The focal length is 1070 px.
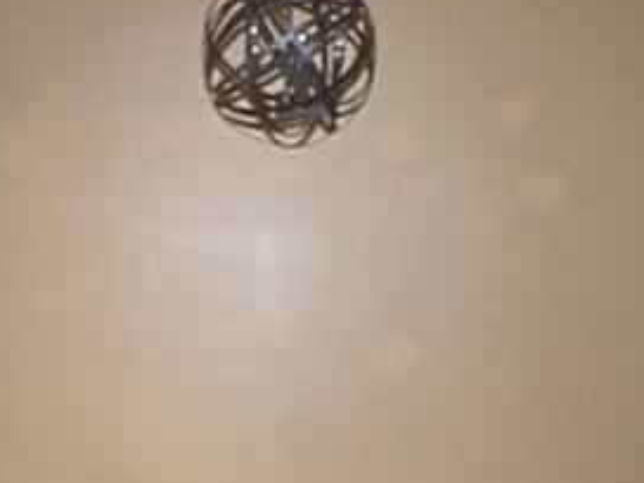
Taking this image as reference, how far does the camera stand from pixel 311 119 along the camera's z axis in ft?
7.86

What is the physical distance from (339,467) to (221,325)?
0.72m

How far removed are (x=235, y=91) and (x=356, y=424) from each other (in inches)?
80.5

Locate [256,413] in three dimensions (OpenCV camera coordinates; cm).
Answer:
(-25, 67, 411)

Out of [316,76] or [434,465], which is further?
[434,465]

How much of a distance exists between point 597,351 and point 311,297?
44.6 inches

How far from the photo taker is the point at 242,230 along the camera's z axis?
413cm

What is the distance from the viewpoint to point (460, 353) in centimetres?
416

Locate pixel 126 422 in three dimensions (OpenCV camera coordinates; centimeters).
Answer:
(-76, 70, 407)

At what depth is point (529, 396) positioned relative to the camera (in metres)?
4.17

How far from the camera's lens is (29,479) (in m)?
4.04

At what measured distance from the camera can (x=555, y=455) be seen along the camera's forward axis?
4.17 meters

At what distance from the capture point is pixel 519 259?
4.18m

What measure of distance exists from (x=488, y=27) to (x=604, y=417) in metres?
1.57

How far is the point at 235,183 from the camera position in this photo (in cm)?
413

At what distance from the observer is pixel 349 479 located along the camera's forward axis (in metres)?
4.12

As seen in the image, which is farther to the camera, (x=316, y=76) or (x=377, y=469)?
(x=377, y=469)

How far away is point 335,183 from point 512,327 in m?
0.89

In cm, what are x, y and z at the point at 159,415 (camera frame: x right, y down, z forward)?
(-63, 67, 408)

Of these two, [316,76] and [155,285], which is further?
[155,285]

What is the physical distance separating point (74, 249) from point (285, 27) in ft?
6.56
